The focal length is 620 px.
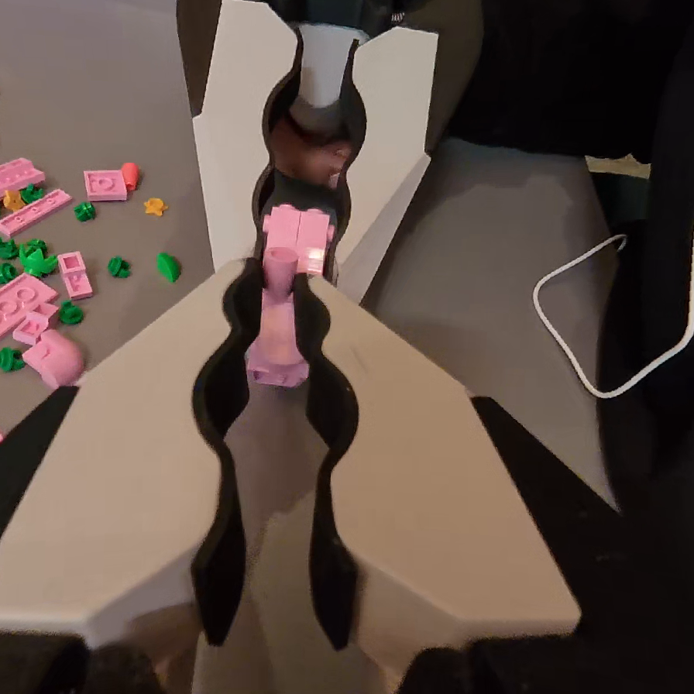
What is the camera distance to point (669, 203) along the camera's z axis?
24.7 centimetres

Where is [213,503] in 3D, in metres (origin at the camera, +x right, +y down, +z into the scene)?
(-0.017, 0.019, 0.076)

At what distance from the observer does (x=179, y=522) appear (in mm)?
73

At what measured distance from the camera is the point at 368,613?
7.3 cm

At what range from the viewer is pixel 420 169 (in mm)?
184

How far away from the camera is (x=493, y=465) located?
8.5cm

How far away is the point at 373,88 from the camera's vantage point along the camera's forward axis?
0.607 feet

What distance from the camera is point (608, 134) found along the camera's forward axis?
35.8cm

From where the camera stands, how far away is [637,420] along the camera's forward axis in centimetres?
24.2

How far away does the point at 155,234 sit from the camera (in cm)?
25.1

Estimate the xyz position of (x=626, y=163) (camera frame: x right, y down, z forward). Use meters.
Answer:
(0.169, -0.114, 0.401)
